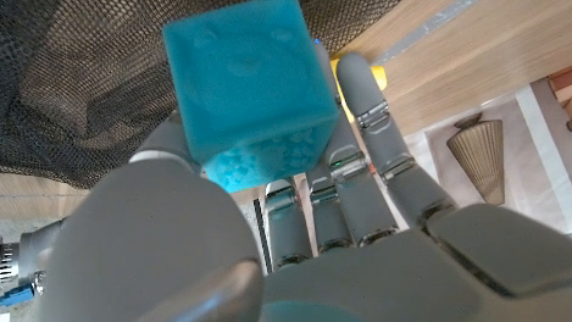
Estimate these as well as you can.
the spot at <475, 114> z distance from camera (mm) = 449
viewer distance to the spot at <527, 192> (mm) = 391
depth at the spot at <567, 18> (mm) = 279
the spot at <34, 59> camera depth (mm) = 196
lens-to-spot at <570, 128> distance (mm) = 365
